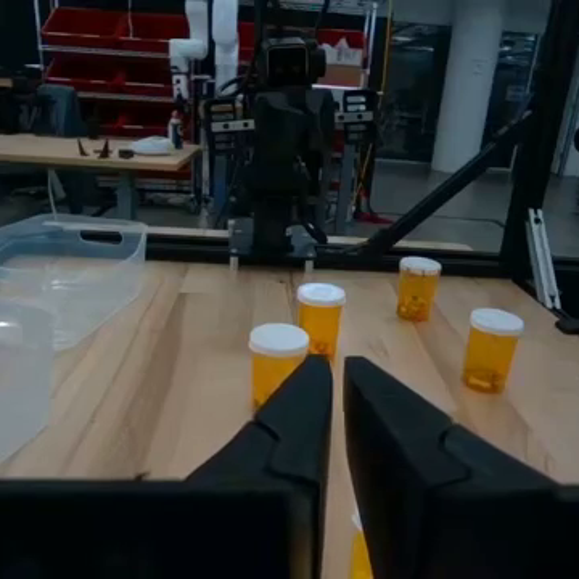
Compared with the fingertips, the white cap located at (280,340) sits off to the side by 2.3 centimetres left.
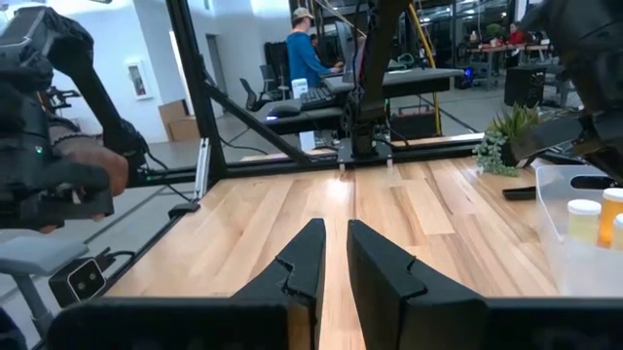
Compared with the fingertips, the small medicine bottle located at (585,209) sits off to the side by 27.8 centimetres right.
